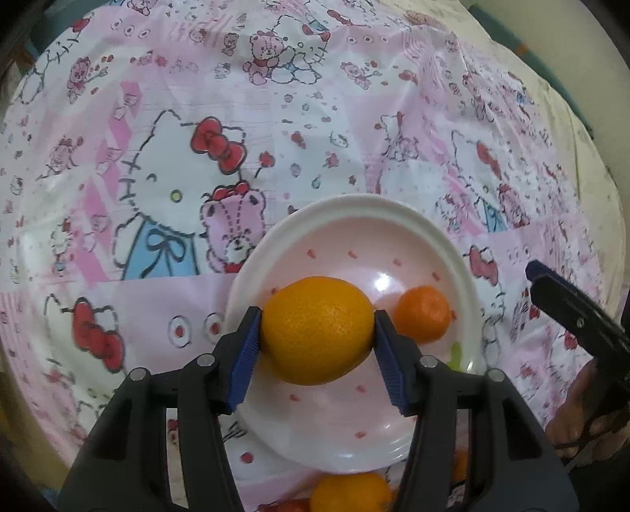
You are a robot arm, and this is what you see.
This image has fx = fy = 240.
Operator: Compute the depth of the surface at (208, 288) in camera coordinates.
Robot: 13.5 cm
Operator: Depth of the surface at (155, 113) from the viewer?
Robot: 14.1 cm
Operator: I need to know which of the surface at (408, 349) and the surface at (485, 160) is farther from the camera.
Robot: the surface at (485, 160)
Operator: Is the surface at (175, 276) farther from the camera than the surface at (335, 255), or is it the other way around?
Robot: the surface at (335, 255)
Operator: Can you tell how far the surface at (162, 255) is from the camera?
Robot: 12.7 cm
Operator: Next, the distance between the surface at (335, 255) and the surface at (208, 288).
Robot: 8.9 cm
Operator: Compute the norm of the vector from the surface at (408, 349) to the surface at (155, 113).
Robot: 23.3 cm
